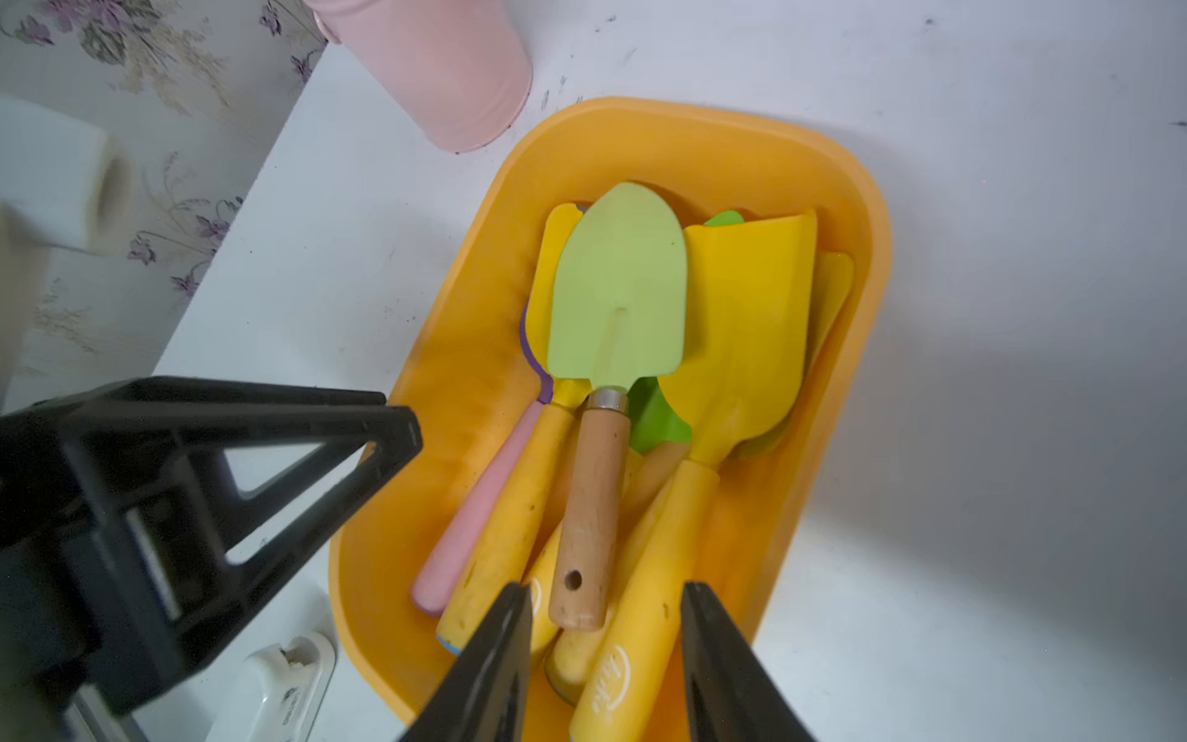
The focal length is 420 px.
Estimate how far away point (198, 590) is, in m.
0.100
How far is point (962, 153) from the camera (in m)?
0.195
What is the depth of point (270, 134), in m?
0.421
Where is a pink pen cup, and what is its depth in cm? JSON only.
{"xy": [439, 50], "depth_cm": 24.2}
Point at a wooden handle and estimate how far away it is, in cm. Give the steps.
Position in the image: (591, 511)
Opposite edges: (564, 515), (616, 523)
Size in the image = √((616 - 564)² + (523 - 515)²) = 53 px
Actual size ≈ 2.1 cm
Distance = focal length × actual size / size in the image = 420 × 2.1 / 53 = 16.6 cm
